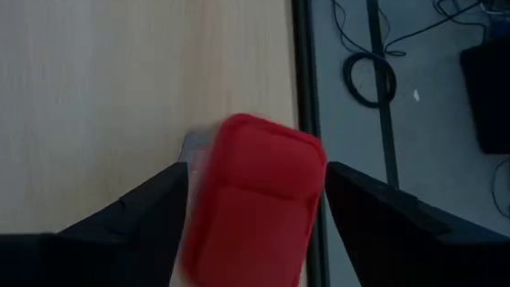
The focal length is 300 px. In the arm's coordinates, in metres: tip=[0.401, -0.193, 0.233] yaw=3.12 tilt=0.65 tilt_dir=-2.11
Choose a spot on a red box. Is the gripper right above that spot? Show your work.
Red box: pixel (255, 200)
Going straight down, the gripper lands at: (258, 173)
Offset right in the picture ≈ -0.010 m
Offset up in the picture ≈ -0.008 m
Picture right, in the arm's axes = (cos(yaw), sin(yaw)) = (cos(3.12), sin(3.12)) = (-1.000, 0.022)
Picture up, in the arm's axes = (-sin(yaw), cos(yaw)) = (-0.022, -1.000)
Move = offset right × picture right + offset up × picture up = -0.010 × (-1.000, 0.022) + (-0.008) × (-0.022, -1.000) = (0.010, 0.008) m
New position = tip + move = (0.401, -0.193) + (0.010, 0.008) = (0.411, -0.185) m
Distance to move = √(0.010² + 0.008²) = 0.013 m
Lined up (within 0.02 m)? 0.013 < 0.02, so yes
